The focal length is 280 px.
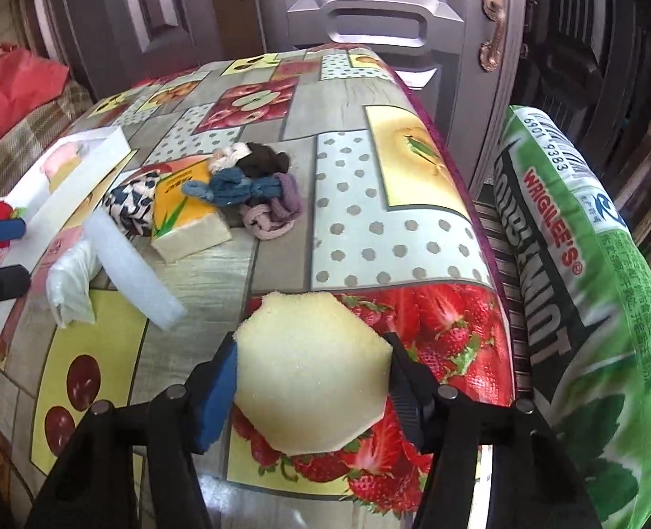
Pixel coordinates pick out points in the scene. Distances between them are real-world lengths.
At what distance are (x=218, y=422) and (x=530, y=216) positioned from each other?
16.18 inches

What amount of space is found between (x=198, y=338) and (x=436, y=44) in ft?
3.068

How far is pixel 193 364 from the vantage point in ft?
0.438

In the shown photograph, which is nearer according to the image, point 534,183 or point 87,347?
point 87,347

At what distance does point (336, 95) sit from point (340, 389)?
315 mm

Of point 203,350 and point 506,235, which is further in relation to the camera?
point 506,235

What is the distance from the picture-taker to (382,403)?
0.094 meters

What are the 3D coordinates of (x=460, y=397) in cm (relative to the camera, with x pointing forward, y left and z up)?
(7.0, -4.1, -4.0)

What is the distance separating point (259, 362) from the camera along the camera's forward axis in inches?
4.06

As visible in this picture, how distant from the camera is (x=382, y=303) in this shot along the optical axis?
0.143 metres

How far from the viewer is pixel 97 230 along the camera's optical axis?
0.415 feet

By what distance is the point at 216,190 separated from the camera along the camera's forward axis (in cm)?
14.8

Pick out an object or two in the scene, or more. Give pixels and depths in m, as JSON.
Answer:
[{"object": "pale yellow hexagonal sponge", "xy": [312, 366], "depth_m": 0.100}]

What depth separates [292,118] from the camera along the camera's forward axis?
0.881 feet

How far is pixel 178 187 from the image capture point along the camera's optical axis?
0.176 meters

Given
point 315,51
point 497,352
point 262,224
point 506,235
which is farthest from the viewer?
point 315,51

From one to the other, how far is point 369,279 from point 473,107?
36.96 inches

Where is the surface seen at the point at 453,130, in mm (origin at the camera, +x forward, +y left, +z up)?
(839, -462, 478)
